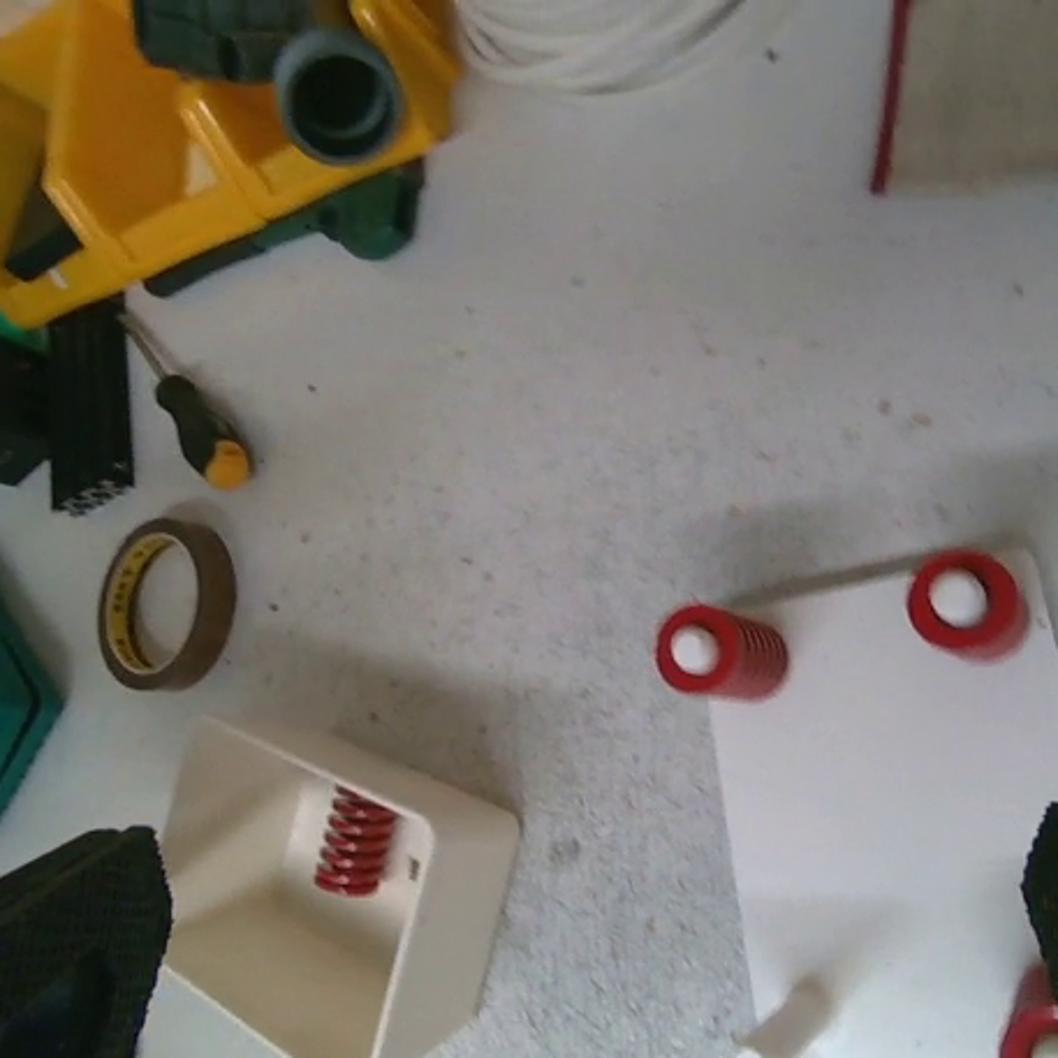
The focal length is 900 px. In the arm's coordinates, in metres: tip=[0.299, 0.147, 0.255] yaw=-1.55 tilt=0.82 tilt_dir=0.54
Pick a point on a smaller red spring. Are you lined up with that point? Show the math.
Smaller red spring: pixel (359, 827)
Spot straight below the gripper: (927, 789)
Gap right in the image ≈ -0.234 m
Gap up in the image ≈ -0.019 m
Image right, in the arm's axes = (cos(yaw), sin(yaw)) = (cos(-1.55), sin(-1.55)) = (0.021, -1.000)
Image up, in the arm's axes = (-sin(yaw), cos(yaw)) = (1.000, 0.021)
Move = gap right × image right + gap up × image up = -0.234 × (0.021, -1.000) + (-0.019) × (1.000, 0.021) = (-0.024, 0.234) m
Target = tip + move = (0.299, 0.147) + (-0.024, 0.234) = (0.275, 0.381) m
Distance to move = √((-0.024)² + 0.234²) = 0.235 m
Lined up (within 0.02 m)? 0.235 ≥ 0.02, so no
